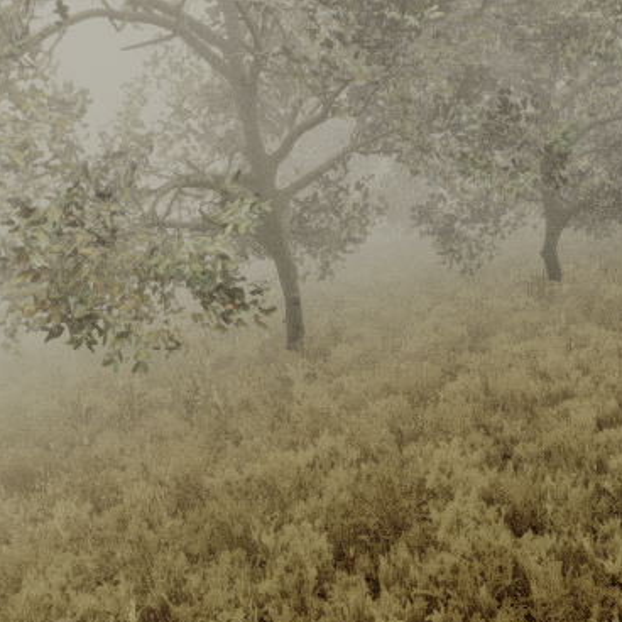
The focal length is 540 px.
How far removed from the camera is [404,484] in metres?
4.73

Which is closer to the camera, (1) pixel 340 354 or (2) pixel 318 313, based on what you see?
(1) pixel 340 354

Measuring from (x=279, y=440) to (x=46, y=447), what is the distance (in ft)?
15.1

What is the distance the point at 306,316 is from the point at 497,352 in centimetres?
620

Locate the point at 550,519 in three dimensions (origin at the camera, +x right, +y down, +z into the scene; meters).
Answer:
(1.95, 1.68, 4.41)

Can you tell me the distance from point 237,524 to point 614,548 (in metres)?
2.89

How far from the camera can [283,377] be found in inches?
378

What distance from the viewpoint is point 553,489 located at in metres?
4.56

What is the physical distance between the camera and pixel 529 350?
7.90 meters

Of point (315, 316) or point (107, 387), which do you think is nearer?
point (107, 387)

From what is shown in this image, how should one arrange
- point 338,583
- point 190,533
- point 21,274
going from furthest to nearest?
point 21,274 > point 190,533 > point 338,583

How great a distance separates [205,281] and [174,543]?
8.86ft

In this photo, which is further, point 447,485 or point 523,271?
point 523,271

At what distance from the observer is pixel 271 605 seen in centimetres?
406

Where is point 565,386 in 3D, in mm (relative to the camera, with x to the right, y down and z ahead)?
(3224, 932, 6718)

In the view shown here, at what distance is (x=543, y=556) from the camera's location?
3849 mm

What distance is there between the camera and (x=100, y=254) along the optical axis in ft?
22.2

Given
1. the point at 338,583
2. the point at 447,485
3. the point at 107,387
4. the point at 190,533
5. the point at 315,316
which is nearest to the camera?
the point at 338,583

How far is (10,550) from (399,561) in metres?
3.43

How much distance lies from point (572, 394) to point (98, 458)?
242 inches

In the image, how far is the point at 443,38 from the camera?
299 inches

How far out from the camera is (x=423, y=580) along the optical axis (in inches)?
154

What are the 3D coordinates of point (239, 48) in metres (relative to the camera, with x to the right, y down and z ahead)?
(-1.36, -5.08, 10.14)
